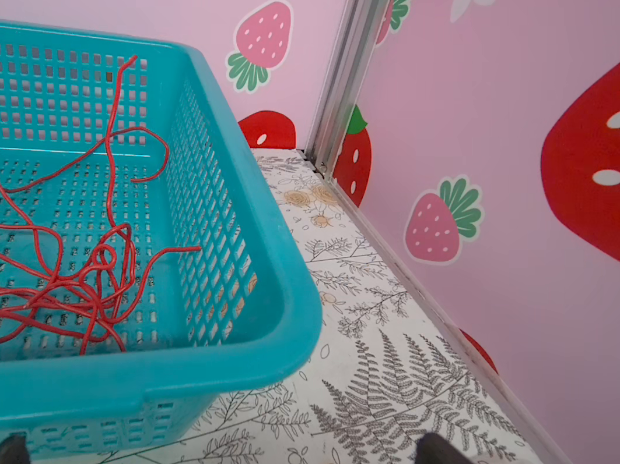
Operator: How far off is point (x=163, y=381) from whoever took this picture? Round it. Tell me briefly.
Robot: About 0.10 m.
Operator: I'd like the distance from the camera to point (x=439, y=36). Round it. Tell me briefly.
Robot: It's roughly 0.39 m from the lens.
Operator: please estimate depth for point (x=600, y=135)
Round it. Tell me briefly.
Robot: 0.29 m, roughly.
